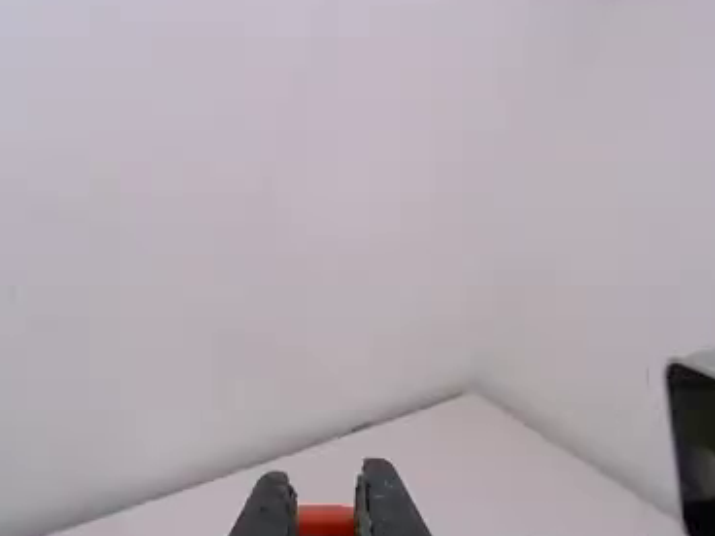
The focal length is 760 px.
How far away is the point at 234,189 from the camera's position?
1.986 feet

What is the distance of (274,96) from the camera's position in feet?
1.956

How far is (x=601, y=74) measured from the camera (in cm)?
93.5

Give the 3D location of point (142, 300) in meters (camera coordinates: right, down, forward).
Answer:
(-0.166, 0.025, 0.579)

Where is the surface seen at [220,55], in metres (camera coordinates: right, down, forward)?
(-0.100, -0.155, 0.542)

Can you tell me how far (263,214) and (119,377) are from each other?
0.176 m

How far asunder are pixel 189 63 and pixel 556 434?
710 millimetres

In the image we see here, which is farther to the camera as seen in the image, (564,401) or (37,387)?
(564,401)

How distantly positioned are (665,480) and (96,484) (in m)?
0.658

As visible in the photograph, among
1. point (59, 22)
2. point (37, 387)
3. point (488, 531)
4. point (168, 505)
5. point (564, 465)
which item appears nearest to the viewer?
point (59, 22)

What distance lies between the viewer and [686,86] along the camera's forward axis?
87.6 centimetres

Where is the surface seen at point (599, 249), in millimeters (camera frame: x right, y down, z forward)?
(300, -24, 956)

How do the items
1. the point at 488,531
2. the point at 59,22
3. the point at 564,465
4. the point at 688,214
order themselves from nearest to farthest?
the point at 59,22 → the point at 488,531 → the point at 688,214 → the point at 564,465

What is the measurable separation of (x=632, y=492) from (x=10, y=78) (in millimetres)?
834

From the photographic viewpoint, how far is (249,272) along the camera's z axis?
25.84 inches

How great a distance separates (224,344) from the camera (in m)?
0.668

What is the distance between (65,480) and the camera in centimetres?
59.1

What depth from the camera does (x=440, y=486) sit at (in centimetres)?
82.1

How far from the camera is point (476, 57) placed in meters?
0.781

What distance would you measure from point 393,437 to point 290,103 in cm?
43.6

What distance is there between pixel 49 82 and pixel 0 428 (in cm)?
24.6

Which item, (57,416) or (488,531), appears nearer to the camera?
(57,416)

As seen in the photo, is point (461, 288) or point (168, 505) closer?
point (168, 505)
